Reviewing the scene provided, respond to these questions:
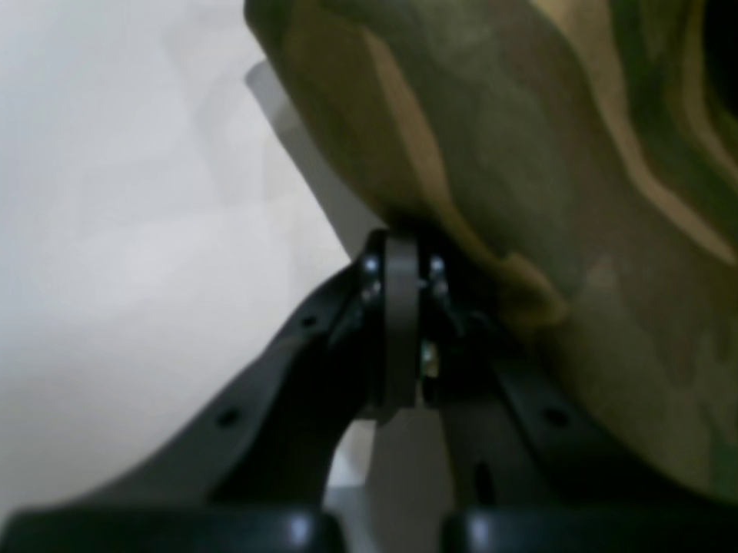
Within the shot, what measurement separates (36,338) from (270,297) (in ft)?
0.189

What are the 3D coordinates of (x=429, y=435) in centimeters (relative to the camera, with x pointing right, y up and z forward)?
(1.9, -4.9, 12.6)

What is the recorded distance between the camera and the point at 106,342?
0.111 m

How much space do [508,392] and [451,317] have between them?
0.024 metres

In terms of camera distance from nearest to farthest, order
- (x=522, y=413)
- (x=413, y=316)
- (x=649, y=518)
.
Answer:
(x=649, y=518) < (x=522, y=413) < (x=413, y=316)

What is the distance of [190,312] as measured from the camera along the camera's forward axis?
0.113m

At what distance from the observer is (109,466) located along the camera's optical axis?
0.109 meters

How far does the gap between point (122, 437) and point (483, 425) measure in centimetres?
9.2

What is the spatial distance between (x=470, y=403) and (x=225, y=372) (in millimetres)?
67

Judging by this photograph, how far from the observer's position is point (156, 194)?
0.114m

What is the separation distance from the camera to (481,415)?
0.075 m

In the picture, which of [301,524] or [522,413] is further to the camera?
[522,413]

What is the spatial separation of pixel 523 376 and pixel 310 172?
79 mm

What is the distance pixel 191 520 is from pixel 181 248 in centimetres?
8.6

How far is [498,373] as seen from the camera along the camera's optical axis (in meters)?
0.069

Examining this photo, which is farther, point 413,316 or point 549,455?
point 413,316

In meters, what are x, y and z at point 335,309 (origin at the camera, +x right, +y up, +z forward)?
(-0.007, -0.007, 0.089)

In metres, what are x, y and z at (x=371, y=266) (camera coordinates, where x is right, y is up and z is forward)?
(0.001, 0.002, 0.093)

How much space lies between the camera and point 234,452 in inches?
2.21

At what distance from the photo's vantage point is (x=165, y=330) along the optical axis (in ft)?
0.369

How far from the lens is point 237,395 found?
0.221 ft

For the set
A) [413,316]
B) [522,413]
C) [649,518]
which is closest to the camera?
[649,518]

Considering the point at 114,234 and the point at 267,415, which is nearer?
the point at 267,415
